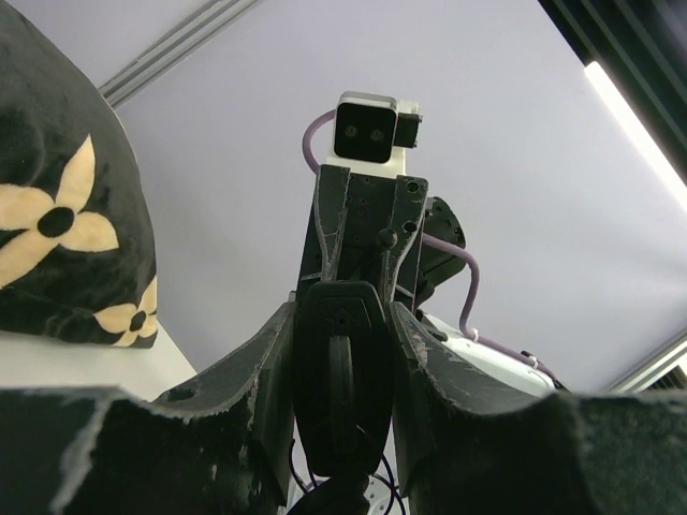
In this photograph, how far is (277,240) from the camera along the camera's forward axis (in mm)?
800

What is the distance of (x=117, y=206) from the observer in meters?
0.47

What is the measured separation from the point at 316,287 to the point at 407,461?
5.3cm

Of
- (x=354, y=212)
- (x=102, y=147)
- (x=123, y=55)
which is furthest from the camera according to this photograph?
(x=123, y=55)

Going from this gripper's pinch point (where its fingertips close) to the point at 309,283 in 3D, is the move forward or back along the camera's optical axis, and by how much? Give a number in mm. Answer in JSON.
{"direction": "forward", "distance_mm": 105}

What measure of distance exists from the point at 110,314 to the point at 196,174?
14.30 inches

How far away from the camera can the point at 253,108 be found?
31.35 inches

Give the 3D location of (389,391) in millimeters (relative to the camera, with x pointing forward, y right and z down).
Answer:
(122, 11, 39)

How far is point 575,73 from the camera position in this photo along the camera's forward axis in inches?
31.60

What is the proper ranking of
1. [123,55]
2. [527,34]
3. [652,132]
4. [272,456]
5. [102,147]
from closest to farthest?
[272,456], [102,147], [123,55], [527,34], [652,132]

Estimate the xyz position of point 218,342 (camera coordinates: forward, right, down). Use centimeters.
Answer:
(80.2, -25.2, 16.5)

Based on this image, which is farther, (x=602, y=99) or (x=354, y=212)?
(x=602, y=99)

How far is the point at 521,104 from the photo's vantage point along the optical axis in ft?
2.63

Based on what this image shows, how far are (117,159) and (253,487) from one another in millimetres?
505

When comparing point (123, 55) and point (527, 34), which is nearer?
point (123, 55)

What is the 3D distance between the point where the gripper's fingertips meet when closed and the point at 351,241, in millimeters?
116

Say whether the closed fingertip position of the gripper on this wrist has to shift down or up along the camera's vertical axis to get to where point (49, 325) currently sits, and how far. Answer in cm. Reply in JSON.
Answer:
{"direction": "down", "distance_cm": 5.5}

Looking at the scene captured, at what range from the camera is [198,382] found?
81 millimetres

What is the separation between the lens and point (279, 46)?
2.611 feet

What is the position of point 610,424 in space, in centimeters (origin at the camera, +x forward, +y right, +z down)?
(3.2, 2.0, 1.3)

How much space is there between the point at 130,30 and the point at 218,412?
84.1 cm

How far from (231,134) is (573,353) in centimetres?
78.5

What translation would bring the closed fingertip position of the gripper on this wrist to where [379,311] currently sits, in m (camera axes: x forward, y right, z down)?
(-0.026, 0.011, -0.003)

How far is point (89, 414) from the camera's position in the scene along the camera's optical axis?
0.03m

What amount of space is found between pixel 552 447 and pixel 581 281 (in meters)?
0.88

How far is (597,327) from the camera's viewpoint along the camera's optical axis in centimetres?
80.9
